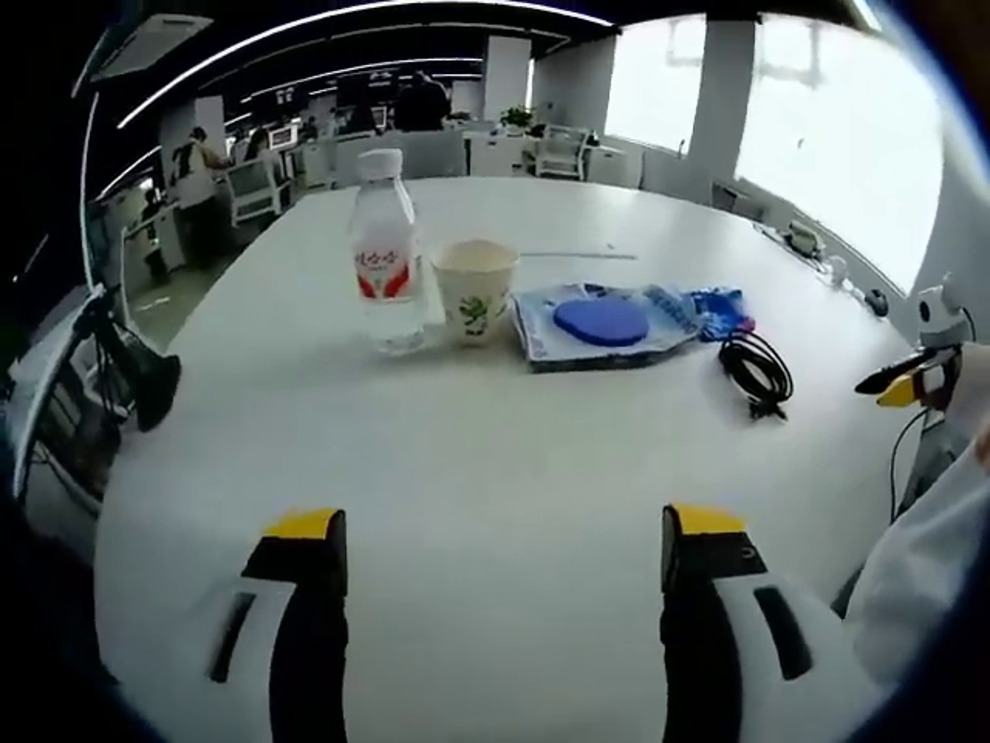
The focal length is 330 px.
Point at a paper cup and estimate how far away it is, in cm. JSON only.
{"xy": [475, 290], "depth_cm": 25.4}
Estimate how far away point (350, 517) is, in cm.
17.8
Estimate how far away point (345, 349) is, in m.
0.29
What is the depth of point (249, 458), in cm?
19.4
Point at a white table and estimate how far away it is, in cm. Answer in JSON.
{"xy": [511, 465], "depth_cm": 21.7}
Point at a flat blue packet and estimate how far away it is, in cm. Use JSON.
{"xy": [604, 322], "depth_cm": 32.4}
